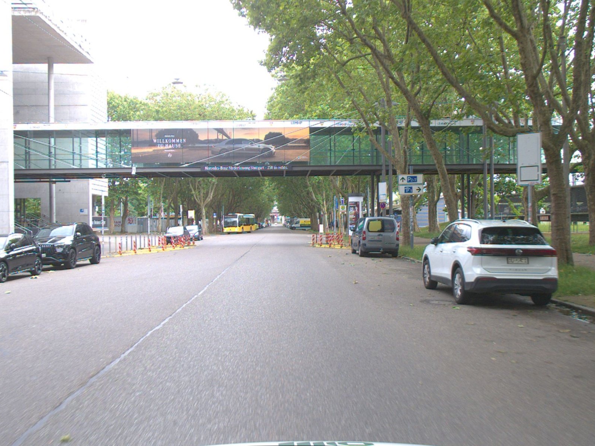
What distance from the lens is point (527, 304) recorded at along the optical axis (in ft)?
38.8

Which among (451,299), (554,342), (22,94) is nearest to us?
(554,342)

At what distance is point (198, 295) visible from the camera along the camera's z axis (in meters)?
12.9

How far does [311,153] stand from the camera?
133 feet

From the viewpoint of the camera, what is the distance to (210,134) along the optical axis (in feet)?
132

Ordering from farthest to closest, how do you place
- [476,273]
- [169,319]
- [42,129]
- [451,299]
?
[42,129] > [451,299] > [476,273] > [169,319]

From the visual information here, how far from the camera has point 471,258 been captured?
11.5 metres

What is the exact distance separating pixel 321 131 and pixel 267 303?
29.7 m

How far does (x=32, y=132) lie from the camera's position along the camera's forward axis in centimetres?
4001

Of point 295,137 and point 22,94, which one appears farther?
point 22,94

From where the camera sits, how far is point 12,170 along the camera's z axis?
34.7 meters

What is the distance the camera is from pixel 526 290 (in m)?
11.2

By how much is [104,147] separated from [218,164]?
7659mm

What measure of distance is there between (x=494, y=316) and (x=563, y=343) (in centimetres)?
221

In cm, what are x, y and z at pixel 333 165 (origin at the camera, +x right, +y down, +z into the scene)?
(242, -367, 3992)

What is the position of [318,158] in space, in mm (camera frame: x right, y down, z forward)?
(1411, -4112, 40380)

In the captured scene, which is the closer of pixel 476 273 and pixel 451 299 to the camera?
pixel 476 273

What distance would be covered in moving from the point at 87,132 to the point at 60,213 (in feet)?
29.4

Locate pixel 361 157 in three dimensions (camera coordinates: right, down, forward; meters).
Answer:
(4.33, -4.25, 40.51)

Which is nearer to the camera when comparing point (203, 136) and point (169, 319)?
point (169, 319)

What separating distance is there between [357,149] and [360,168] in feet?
4.79

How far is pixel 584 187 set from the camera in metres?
26.9

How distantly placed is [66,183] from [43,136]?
5.88 meters
